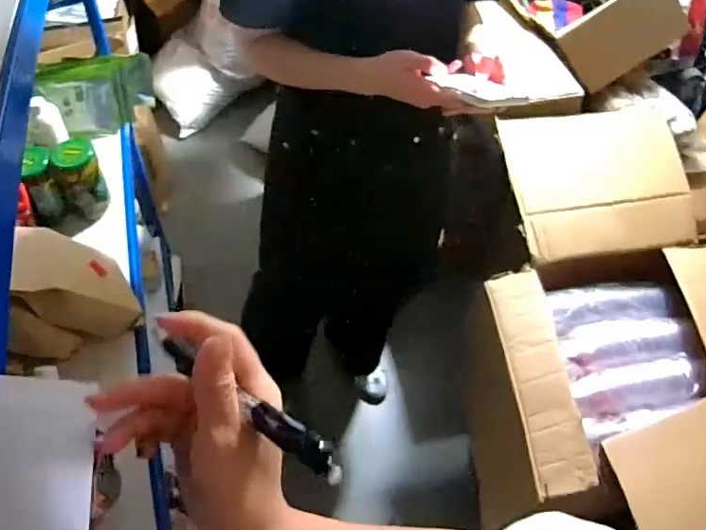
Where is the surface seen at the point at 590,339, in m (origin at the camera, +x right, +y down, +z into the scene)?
(0.478, 0.152, 1.091)

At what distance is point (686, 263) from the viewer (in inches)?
45.53

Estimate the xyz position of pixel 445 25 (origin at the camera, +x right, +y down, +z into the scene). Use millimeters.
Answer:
(144, -338, 789)

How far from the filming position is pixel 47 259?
77.1 centimetres

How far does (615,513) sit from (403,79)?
2.256 feet

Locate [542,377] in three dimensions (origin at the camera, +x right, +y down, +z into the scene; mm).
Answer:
(325, 191, 942)

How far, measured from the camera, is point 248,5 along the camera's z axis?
0.74 m

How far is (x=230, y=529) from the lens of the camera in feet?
0.86

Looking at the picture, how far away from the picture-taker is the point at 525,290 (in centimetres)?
107.4

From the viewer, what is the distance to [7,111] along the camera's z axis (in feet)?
1.31

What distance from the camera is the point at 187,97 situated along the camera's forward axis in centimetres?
208.3

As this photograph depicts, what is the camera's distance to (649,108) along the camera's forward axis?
128.2cm

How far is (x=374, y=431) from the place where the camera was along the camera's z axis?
154.8cm
